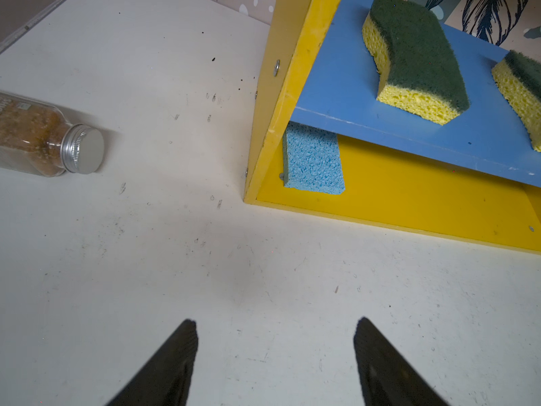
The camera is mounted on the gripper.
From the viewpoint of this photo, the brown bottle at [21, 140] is 18.8 centimetres away.
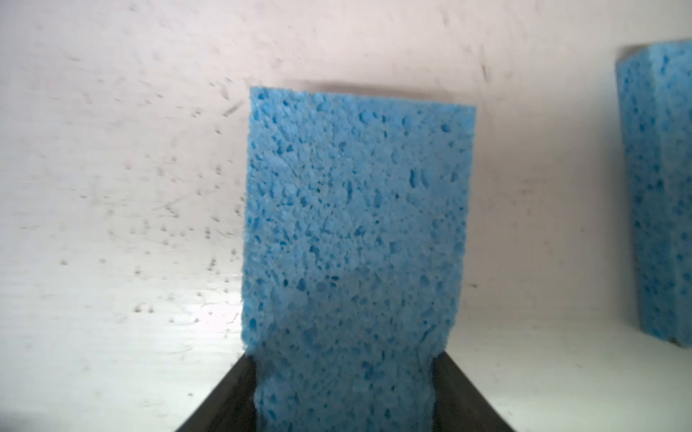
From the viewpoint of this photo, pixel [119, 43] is 11.7 centimetres away.
